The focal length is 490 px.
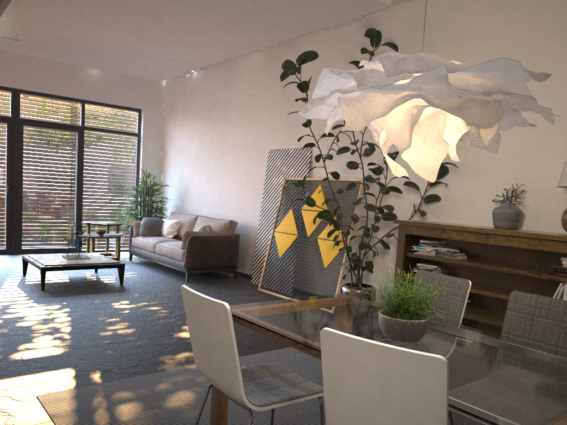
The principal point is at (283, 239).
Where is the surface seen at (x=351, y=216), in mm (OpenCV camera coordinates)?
(716, -241, 5172)

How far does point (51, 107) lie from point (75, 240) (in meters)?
3.58

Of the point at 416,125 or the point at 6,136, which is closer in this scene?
the point at 416,125

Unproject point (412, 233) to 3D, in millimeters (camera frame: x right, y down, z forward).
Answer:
(1283, -62, 4864)

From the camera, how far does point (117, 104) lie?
9549mm

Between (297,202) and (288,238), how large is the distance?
0.50m

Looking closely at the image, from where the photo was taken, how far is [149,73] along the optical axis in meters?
9.02

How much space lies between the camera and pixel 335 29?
627 centimetres

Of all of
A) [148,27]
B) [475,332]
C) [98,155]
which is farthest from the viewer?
[98,155]

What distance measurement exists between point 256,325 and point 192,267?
16.1 feet

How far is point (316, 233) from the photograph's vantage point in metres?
6.58

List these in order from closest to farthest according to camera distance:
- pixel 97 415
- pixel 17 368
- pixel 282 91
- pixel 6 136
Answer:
pixel 97 415 < pixel 17 368 < pixel 282 91 < pixel 6 136

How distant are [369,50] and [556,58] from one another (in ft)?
7.22

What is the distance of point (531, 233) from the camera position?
392 cm

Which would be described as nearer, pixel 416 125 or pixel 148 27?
pixel 416 125

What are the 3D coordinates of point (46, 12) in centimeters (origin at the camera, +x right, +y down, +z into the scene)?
(-293, -281, 606)

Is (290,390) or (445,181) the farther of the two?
(445,181)

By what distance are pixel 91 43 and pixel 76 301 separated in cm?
404

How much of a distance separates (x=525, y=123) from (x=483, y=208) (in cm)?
252

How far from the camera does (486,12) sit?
468 cm

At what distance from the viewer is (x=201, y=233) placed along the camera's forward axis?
24.3 feet

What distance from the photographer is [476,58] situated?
15.7 ft

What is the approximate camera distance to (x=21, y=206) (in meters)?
8.78
